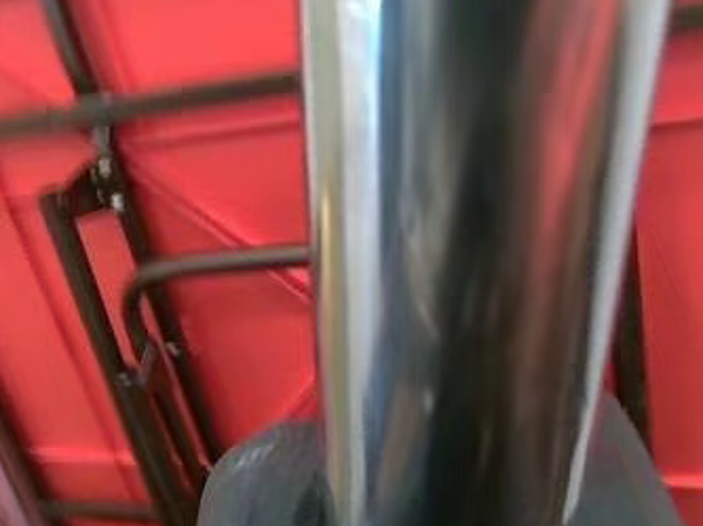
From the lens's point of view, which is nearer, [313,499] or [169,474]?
[313,499]

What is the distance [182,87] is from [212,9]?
6.1 centimetres

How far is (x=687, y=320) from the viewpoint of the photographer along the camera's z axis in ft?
1.898

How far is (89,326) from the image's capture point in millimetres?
670

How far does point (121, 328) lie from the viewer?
27.45 inches

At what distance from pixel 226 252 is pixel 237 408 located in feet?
0.555

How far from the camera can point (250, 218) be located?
0.646 meters

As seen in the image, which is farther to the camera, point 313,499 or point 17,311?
point 17,311

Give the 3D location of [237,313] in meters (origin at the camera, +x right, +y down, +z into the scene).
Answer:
(-0.093, 0.042, 0.691)

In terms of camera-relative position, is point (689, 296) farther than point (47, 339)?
No

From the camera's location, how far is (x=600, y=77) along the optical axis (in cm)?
6.0

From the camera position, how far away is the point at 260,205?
0.638 m

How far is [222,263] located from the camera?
0.635 metres

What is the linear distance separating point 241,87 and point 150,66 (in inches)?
2.79

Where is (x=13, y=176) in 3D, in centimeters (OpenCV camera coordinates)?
(-28.0, -7.1, 70.7)

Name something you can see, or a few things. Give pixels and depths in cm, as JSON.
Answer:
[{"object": "handle", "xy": [484, 203], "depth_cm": 6.1}]

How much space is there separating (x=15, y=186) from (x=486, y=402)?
2.343 feet

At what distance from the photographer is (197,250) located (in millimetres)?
677
